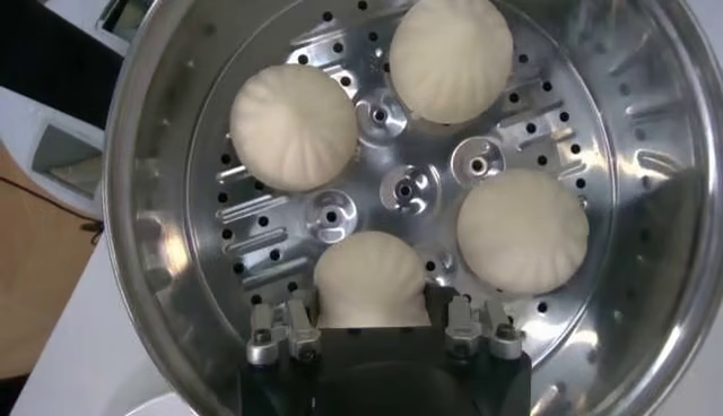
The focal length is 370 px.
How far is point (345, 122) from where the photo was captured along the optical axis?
8.32 inches

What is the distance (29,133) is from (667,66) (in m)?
1.174

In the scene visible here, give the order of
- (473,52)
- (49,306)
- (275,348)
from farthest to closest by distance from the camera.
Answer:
(49,306)
(473,52)
(275,348)

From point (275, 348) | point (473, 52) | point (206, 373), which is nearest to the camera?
point (275, 348)

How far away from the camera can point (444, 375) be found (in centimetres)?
13.4

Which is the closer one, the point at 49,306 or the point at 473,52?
the point at 473,52

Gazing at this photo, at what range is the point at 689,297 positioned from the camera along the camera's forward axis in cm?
17.1

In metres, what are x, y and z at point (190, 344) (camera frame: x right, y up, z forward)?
(-0.085, -0.063, 0.181)

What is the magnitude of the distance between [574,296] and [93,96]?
3.065 ft

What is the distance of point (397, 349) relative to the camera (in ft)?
0.497

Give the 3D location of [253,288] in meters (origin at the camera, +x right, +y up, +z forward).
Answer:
(-0.070, -0.047, 0.237)

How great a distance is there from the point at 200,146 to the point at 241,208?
0.046 m

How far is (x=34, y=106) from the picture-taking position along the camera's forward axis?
34.27 inches

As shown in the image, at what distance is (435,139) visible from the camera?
0.245 m

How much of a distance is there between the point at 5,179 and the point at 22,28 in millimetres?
764

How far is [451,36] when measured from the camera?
20.0cm

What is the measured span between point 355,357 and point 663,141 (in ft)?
0.642

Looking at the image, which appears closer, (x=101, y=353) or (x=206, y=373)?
(x=206, y=373)

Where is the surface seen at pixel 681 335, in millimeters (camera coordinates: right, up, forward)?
(145, -55, 168)

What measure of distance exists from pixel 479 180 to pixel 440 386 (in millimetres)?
151

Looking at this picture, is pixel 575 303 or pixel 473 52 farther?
pixel 575 303

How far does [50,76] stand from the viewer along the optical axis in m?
0.698

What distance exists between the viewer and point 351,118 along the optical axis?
0.217m
